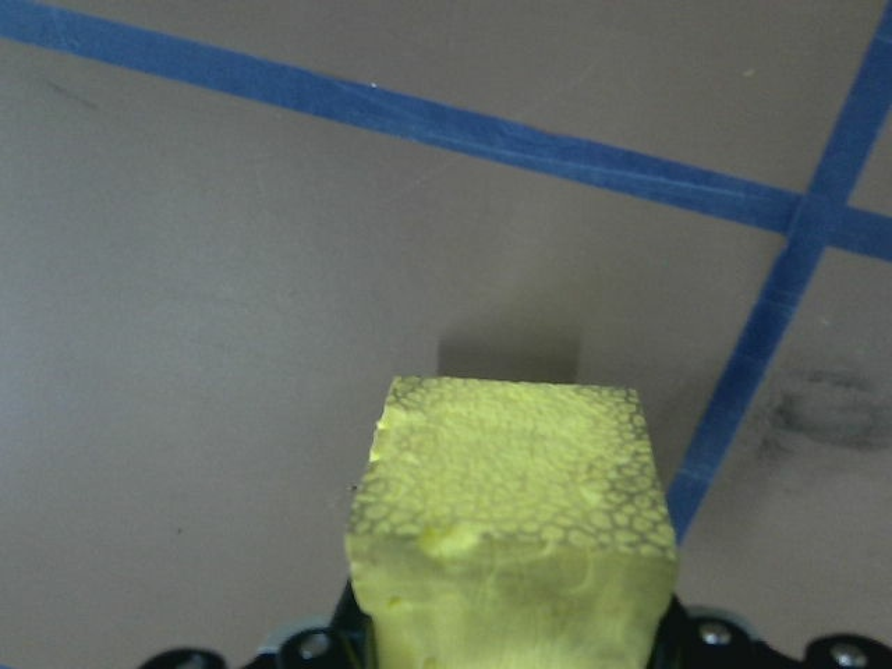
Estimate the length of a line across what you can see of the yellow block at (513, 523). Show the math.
Actual size ~ 5.5 cm
Opposite edges: (350, 523), (668, 523)
Size in pixels = 668 - 350 = 318 px
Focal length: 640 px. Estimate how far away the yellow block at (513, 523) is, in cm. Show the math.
Distance from the camera = focal length * actual size / size in pixels = 640 * 5.5 / 318 = 11.1 cm
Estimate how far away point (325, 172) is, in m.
0.16
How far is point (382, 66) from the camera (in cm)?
14.9
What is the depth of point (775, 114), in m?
0.14
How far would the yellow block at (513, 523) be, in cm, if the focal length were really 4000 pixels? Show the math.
Distance from the camera = focal length * actual size / size in pixels = 4000 * 5.5 / 318 = 69.2 cm
